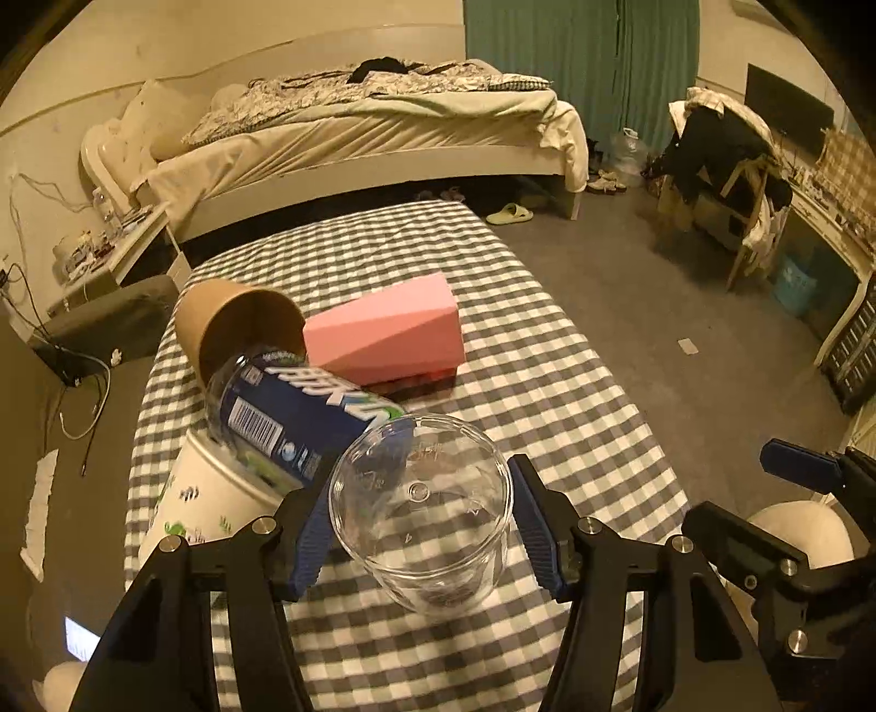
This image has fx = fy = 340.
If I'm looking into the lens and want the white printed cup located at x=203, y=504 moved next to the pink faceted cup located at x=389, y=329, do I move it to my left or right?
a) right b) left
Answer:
b
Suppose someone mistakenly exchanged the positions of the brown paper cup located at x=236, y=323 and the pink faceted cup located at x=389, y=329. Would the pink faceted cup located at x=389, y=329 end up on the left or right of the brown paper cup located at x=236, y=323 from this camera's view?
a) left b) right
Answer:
a
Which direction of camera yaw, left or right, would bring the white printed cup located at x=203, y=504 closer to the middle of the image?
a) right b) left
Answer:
b
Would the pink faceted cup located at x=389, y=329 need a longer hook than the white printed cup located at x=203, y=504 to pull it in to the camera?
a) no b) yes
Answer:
b
